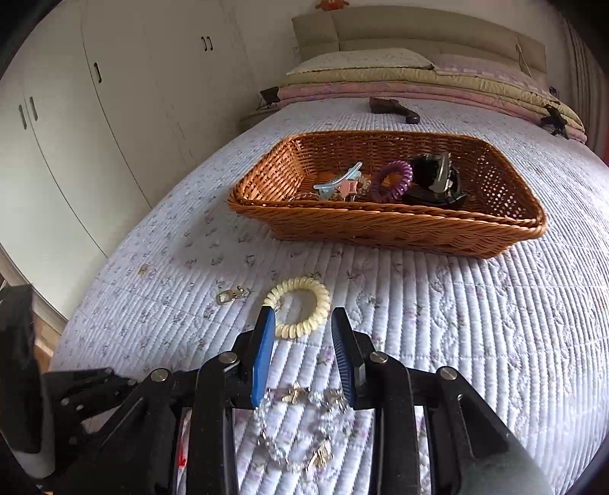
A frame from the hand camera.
The estimated depth of point x=329, y=450 from the camera is 104 mm.
Weighing point x=137, y=262 against point x=371, y=334 for camera distance, the nearer is point x=371, y=334.
The picture puts point x=185, y=95 at a depth of 1027 mm.
From the lens, point x=304, y=212 is about 169 mm away.
Measured from the camera, point x=172, y=357 is 167 mm away.
